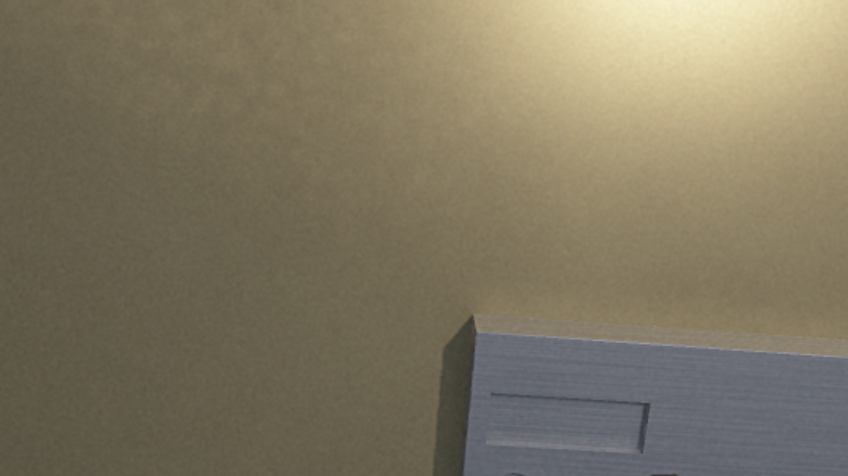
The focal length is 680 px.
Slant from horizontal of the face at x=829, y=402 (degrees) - 0 deg
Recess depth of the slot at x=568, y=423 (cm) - 0.4 centimeters
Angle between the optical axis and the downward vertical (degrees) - 12 deg
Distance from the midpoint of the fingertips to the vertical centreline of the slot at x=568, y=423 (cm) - 8.7 centimeters
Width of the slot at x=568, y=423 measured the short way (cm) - 2.4 centimeters
